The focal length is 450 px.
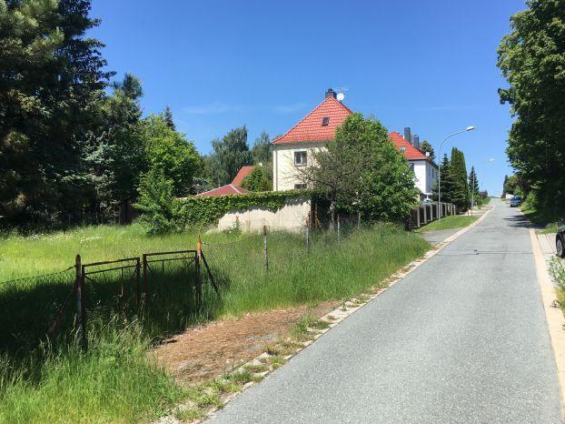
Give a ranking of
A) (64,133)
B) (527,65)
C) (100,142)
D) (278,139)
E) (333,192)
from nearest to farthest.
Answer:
1. (64,133)
2. (333,192)
3. (527,65)
4. (100,142)
5. (278,139)

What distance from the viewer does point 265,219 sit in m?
25.5

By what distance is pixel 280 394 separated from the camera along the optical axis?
4.54 meters

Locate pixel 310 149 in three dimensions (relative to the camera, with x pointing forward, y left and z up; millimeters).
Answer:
(21571, -1342, 3004)

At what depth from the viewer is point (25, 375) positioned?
4.89m

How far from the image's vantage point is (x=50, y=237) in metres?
21.3

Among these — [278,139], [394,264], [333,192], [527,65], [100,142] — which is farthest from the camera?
[278,139]

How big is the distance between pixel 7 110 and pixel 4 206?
7.57 ft

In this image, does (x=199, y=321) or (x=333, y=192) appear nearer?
(x=199, y=321)

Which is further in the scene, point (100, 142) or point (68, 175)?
point (100, 142)

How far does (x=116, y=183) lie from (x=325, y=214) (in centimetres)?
2069

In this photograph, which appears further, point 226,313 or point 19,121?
point 226,313

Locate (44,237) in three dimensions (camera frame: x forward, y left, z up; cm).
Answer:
(2082, 1093, -119)

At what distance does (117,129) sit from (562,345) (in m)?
35.9

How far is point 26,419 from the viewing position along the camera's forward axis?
4050 millimetres

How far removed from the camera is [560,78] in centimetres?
2129

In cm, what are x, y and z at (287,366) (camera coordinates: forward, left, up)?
(540, -6, -186)

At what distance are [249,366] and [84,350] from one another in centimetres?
209

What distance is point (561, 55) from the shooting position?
21576mm

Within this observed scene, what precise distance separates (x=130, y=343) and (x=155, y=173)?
24.1 m

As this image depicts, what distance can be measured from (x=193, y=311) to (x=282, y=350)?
125 inches

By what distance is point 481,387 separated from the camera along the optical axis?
14.8 ft

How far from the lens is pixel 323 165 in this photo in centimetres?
1956
